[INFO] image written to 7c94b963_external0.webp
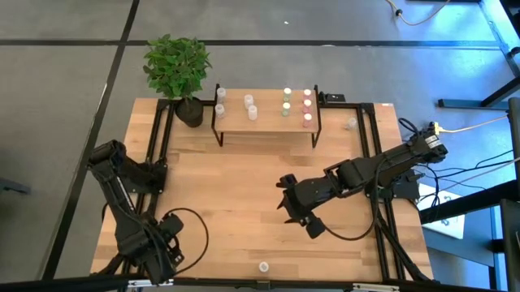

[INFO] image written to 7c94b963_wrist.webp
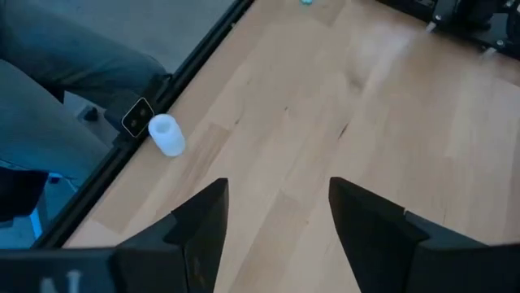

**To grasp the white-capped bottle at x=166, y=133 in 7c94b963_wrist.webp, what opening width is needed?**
3.2 cm

